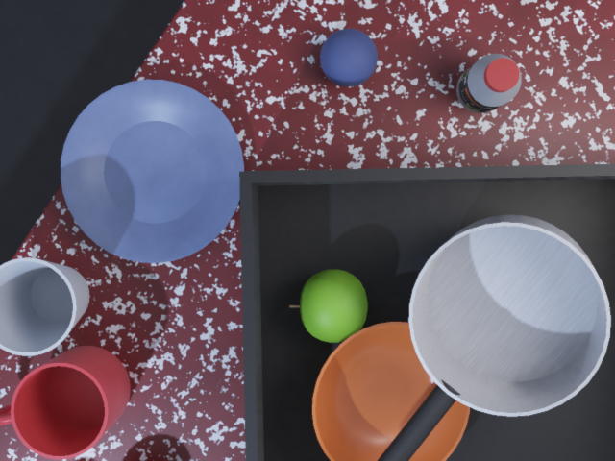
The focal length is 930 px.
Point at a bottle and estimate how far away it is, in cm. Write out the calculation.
Pixel: (489, 84)
Endpoints: (477, 61), (500, 106)
Size in pixels = sqrt((500 - 477)^2 + (106 - 61)^2) = 51 px
Real size: about 4.7 cm
Distance = focal length * real size / size in pixels = 930 * 4.7 / 51 = 85.7 cm
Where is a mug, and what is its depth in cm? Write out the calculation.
Pixel: (68, 402)
Endpoints: (27, 446), (111, 353)
Size in pixels = sqrt((111 - 27)^2 + (446 - 353)^2) = 125 px
Real size: about 12.8 cm
Distance = focal length * real size / size in pixels = 930 * 12.8 / 125 = 95.2 cm
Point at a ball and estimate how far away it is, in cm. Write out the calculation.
Pixel: (348, 58)
Endpoints: (320, 57), (377, 57)
Size in pixels = 377 - 320 = 57 px
Real size: about 5.5 cm
Distance = focal length * real size / size in pixels = 930 * 5.5 / 57 = 89.7 cm
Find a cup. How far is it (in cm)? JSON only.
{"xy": [38, 304], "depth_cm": 95.7}
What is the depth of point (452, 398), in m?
0.82
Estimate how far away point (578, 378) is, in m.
0.81
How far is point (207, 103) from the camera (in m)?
0.94
